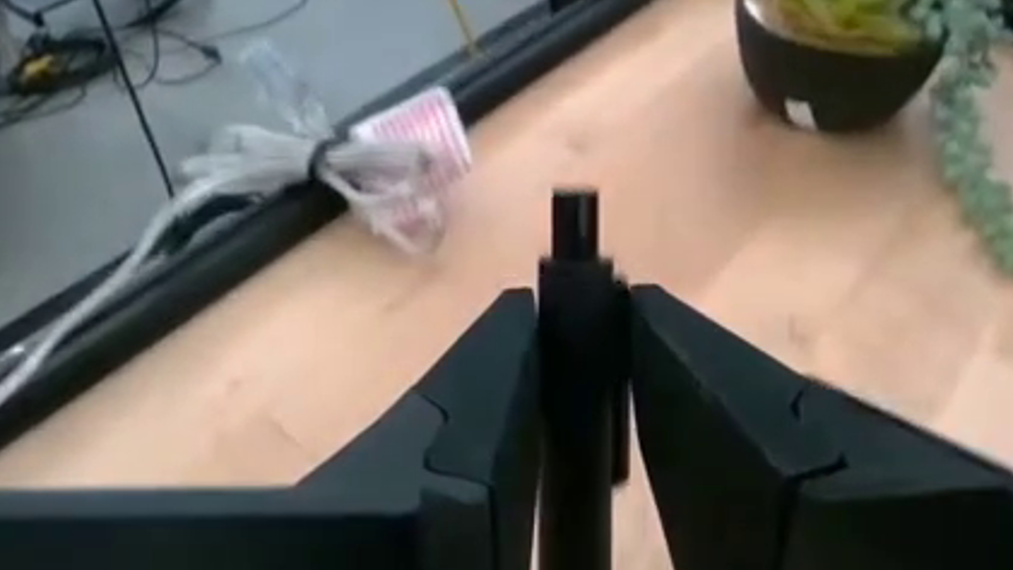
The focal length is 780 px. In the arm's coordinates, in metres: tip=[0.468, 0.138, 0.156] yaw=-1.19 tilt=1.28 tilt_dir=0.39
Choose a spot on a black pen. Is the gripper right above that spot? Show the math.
Black pen: at (573, 366)
Where the gripper would land: (573, 312)
Offset right in the picture ≈ 0.000 m
Offset up in the picture ≈ -0.009 m
Picture right, in the arm's axes = (cos(yaw), sin(yaw)) = (cos(-1.19), sin(-1.19)) = (0.372, -0.928)
Picture up, in the arm's axes = (-sin(yaw), cos(yaw)) = (0.928, 0.372)
Move = offset right * picture right + offset up * picture up = 0.000 * (0.372, -0.928) + (-0.009) * (0.928, 0.372) = (-0.008, -0.003) m
New position = tip + move = (0.468, 0.138) + (-0.008, -0.003) = (0.460, 0.135) m
Length of the move = sqrt((-0.008)^2 + (-0.003)^2) = 0.009 m
Lined up (within 0.02 m)? 0.009 < 0.02, so yes
